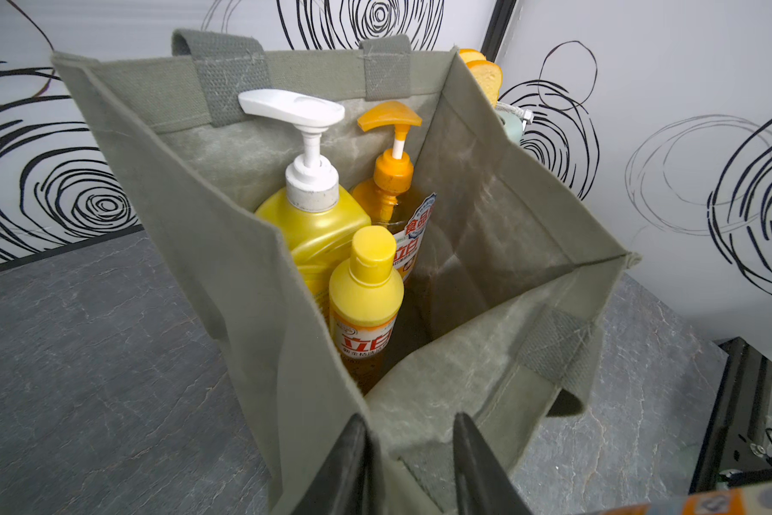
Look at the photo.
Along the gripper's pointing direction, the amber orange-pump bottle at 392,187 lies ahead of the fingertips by 20.0cm.
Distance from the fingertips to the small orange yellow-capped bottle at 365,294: 10.4cm.
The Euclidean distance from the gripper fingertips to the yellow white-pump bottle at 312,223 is 14.7cm.
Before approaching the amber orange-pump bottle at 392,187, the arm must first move 1.5cm left and 2.5cm up.
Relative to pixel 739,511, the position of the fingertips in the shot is higher.
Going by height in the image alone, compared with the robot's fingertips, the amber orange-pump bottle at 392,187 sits higher.
